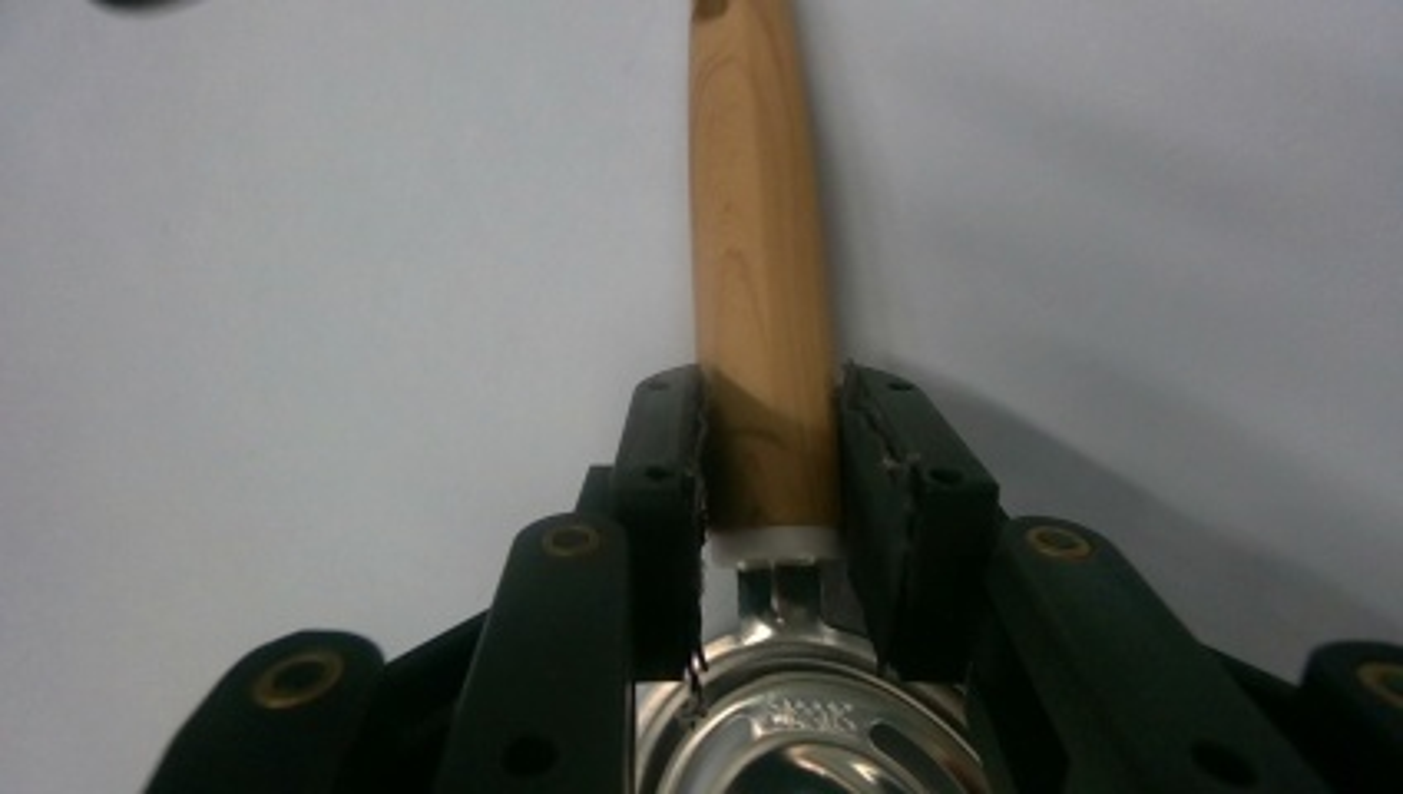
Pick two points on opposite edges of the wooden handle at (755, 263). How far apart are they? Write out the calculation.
Physical size ≈ 1.8 cm
Edge pixels: (695, 268), (820, 259)
Size in the image = √((820 − 695)² + (268 − 259)²) = 125 px
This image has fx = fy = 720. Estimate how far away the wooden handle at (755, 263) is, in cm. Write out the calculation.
Depth = focal length × physical size ÷ size in the image = 720 × 1.8 ÷ 125 = 10.4 cm
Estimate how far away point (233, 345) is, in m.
0.173
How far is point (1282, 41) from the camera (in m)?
0.109
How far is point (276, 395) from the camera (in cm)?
16.4
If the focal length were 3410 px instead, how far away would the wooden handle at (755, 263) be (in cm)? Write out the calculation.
Depth = focal length × physical size ÷ size in the image = 3410 × 1.8 ÷ 125 = 49.1 cm
